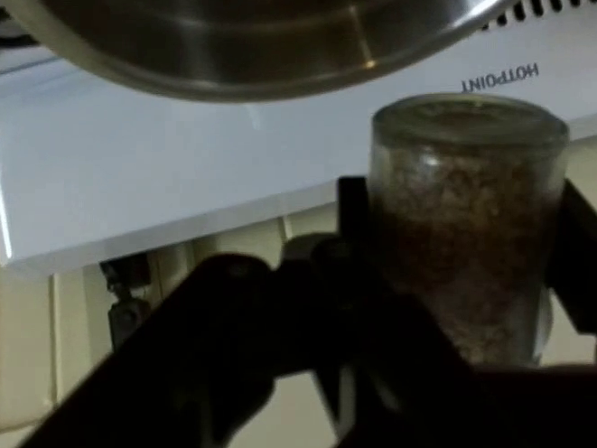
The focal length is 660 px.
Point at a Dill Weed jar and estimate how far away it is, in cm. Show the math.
Position in the image: (466, 171)
Edge pixels: (372, 218), (552, 237)
Size in the image = sqrt((552 - 372)**2 + (237 - 218)**2) = 181 px
Real size ~ 3.8 cm
Depth = focal length * real size / size in the image = 660 * 3.8 / 181 = 13.9 cm
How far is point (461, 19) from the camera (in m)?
0.25
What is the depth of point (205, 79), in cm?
24.1
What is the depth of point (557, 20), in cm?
37.9
